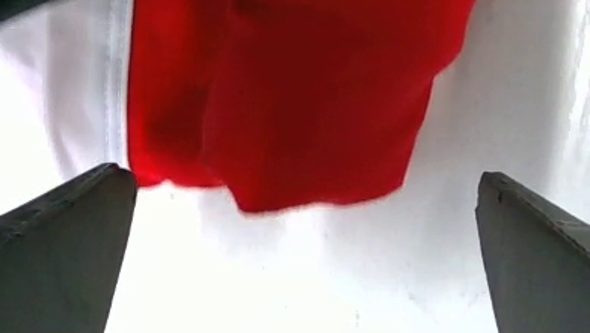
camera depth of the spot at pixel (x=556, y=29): 5.8 in.
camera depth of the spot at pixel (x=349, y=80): 5.1 in.
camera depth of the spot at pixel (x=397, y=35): 4.9 in.
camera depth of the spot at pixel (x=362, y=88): 5.2 in.
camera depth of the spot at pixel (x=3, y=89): 7.7 in.
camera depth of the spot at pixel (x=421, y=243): 7.3 in.
